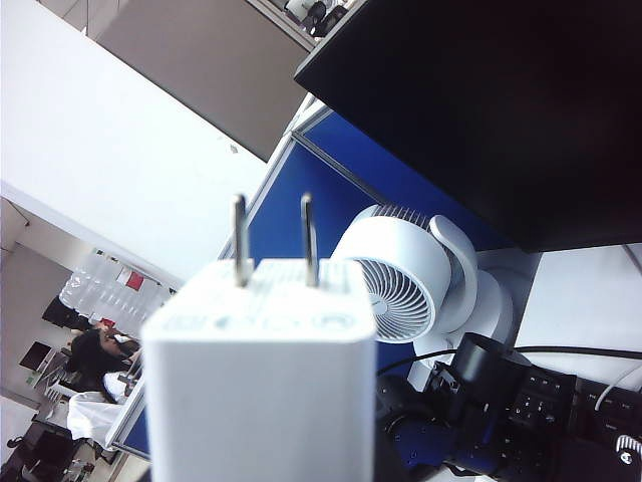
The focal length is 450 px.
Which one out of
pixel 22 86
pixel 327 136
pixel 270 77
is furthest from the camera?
pixel 270 77

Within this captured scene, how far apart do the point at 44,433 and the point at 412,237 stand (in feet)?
15.268

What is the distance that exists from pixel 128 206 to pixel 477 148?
161.3 centimetres

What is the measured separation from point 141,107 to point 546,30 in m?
1.777

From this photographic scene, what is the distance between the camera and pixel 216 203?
1.902 m

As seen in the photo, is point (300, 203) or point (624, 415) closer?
point (624, 415)

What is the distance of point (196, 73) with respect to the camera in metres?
1.884

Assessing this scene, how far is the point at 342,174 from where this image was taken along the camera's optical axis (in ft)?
2.921

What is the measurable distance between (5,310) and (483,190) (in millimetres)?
4973

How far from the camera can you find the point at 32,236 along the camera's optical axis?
14.282 feet

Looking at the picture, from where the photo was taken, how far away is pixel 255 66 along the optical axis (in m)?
1.981

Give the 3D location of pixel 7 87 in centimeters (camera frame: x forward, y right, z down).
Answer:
(161.4, -113.0, -53.7)

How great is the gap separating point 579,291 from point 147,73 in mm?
1734

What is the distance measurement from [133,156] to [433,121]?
161.5cm

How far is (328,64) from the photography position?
405 millimetres

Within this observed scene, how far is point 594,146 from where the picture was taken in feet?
1.197

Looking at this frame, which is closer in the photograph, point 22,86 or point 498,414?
point 498,414

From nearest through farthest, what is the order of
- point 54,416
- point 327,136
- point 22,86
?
1. point 327,136
2. point 22,86
3. point 54,416

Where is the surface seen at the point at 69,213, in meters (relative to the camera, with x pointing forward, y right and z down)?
(1.682, -0.942, -0.096)

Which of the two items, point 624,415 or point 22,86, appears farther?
point 22,86

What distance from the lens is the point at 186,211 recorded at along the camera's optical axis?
1.850 metres

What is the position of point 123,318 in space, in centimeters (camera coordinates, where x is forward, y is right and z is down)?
(198.0, -87.6, 34.3)

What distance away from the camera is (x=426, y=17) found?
0.318 metres
